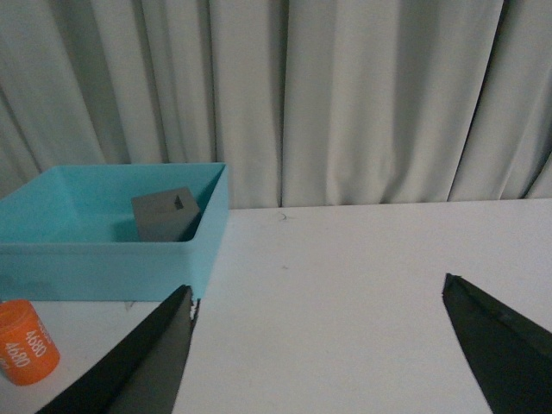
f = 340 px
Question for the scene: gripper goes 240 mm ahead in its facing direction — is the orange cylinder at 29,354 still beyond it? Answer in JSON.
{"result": false}

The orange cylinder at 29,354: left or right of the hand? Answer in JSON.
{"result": "left"}

